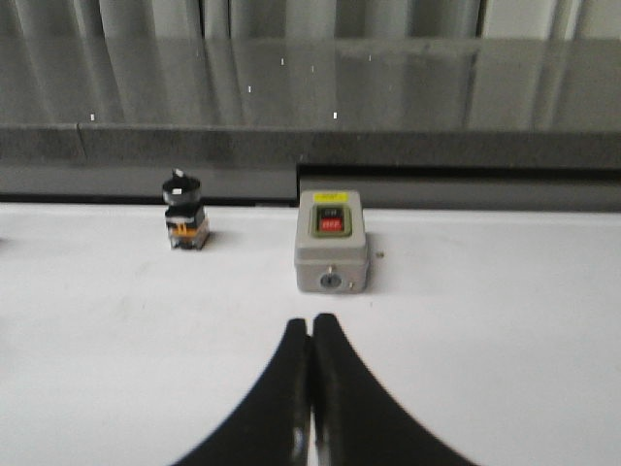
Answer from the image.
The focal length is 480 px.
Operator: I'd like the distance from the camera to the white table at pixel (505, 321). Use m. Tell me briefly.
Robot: It's 0.367 m away.
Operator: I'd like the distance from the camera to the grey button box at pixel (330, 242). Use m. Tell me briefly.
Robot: It's 0.376 m away.
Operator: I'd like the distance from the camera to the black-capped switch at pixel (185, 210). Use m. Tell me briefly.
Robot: It's 0.434 m away.
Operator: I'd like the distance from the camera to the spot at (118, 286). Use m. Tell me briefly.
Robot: It's 0.410 m away.
